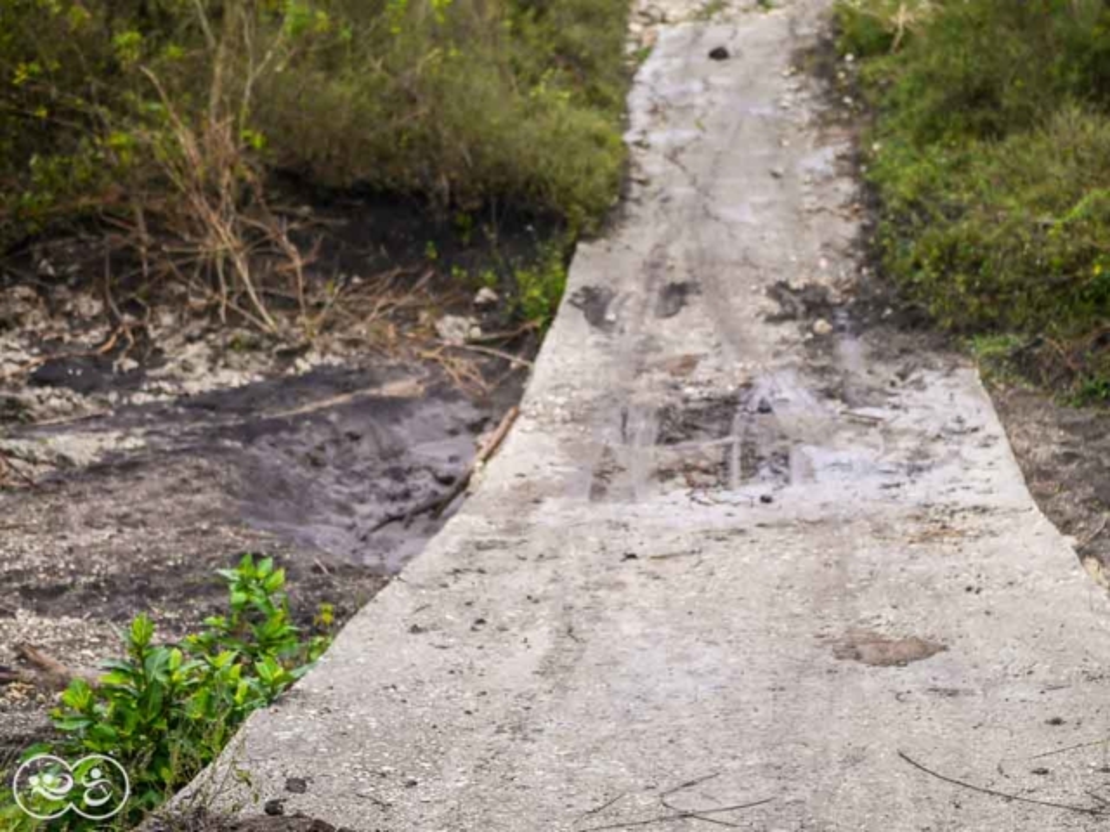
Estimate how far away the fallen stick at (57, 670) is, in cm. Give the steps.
Endpoints: (13, 647), (97, 681)
Physical size ≈ 36.4 cm
Size in the image = sqrt((97 - 13)^2 + (681 - 647)^2) = 91 px
Focal length ≈ 1350 px
Distance = focal length * physical size / size in the image = 1350 * 36.4 / 91 = 540.0 cm
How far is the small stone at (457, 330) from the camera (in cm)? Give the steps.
Endpoints: (435, 330), (480, 330)
Physical size ≈ 34.7 cm
Size in the image = 480 - 435 = 45 px
Distance = focal length * physical size / size in the image = 1350 * 34.7 / 45 = 1041.0 cm
